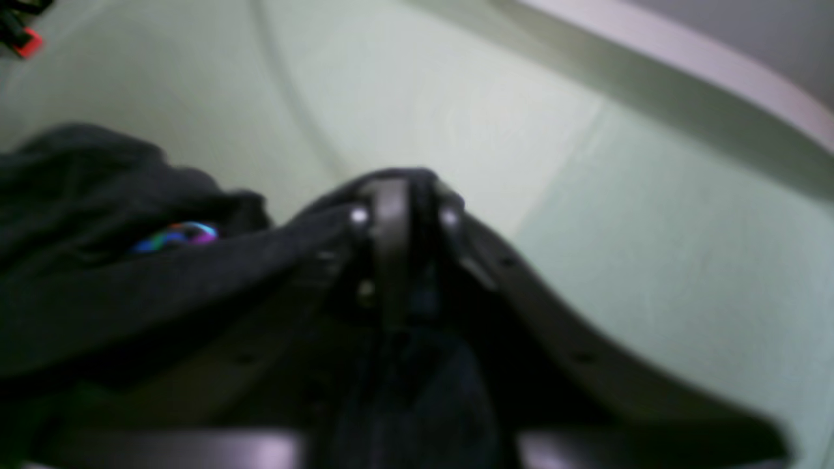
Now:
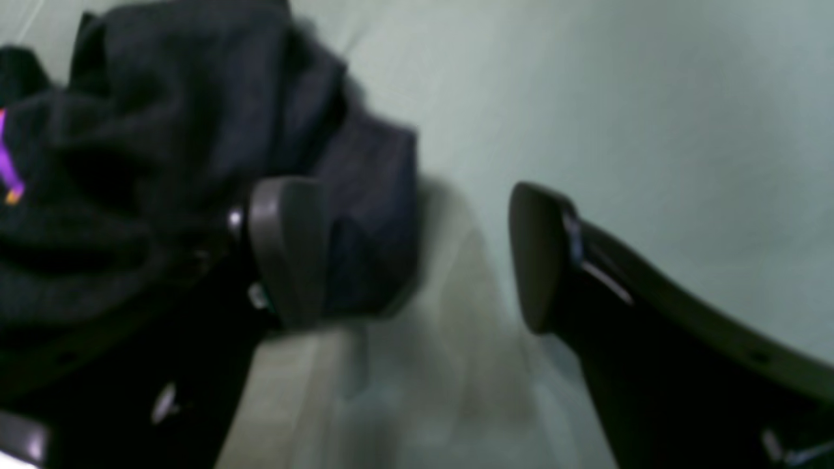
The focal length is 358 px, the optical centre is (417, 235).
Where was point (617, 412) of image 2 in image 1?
on the gripper
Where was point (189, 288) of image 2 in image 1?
on the gripper
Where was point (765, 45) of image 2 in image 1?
[744, 369]
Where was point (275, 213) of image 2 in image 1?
moved
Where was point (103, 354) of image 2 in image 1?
on the gripper
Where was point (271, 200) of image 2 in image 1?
moved
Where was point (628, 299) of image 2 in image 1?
on the gripper
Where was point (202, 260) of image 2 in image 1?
on the gripper
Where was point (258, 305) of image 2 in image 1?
on the gripper
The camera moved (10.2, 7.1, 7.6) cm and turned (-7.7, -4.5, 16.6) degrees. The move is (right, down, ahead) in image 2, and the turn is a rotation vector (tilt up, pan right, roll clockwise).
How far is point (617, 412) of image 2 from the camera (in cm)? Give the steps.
Match in image 1: it moves with the camera, so can't triangulate
Depth ≈ 7.0 cm
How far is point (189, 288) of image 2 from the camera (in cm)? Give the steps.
Match in image 1: it moves with the camera, so can't triangulate
Depth ≈ 6.6 cm
